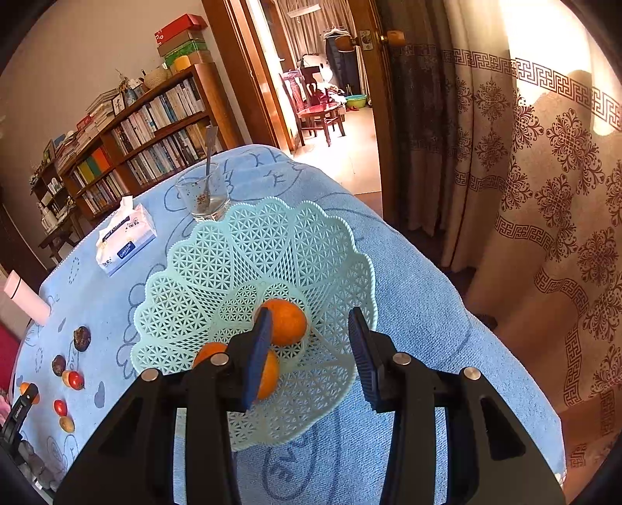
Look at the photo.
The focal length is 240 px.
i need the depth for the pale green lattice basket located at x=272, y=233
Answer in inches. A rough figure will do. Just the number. 9
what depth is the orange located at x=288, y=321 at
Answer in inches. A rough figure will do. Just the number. 7
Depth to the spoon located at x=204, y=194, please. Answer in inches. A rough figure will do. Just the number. 12
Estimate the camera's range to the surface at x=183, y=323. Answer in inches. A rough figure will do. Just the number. 8
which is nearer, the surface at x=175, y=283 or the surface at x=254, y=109 surface at x=175, y=283
